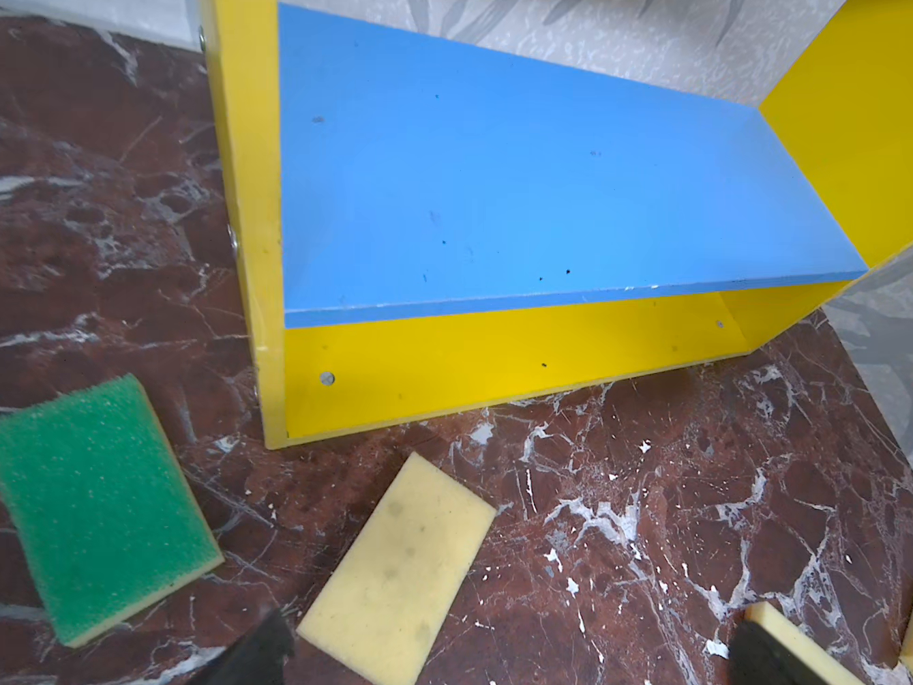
The pale yellow sponge at x=373, y=621 or the blue board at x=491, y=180: which one is nearer the fingertips?
The pale yellow sponge.

